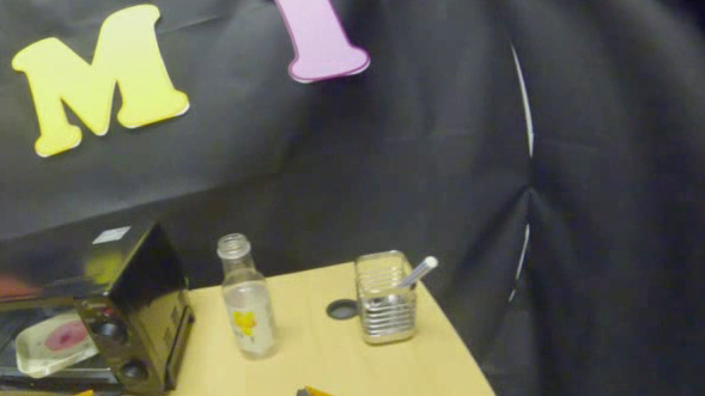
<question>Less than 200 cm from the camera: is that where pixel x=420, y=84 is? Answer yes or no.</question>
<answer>yes</answer>
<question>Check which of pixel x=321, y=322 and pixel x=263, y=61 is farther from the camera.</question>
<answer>pixel x=263, y=61</answer>
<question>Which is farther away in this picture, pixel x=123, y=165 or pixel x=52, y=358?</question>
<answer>pixel x=123, y=165</answer>
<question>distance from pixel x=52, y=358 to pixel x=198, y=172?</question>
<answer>49.4 cm</answer>
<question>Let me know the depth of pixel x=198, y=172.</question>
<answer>73.5 cm</answer>
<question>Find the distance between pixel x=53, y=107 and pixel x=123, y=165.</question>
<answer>22.7 cm</answer>
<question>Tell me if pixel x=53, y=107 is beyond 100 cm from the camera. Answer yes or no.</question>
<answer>no</answer>
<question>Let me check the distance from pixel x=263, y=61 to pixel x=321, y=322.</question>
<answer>55.6 cm</answer>
